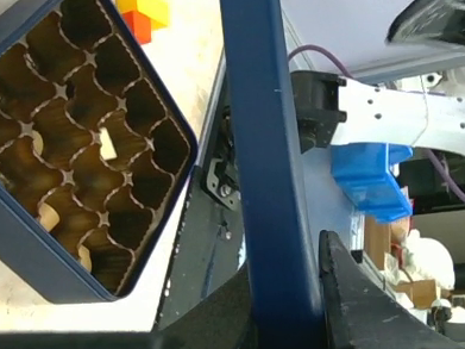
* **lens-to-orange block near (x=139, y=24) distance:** 19.4 inches
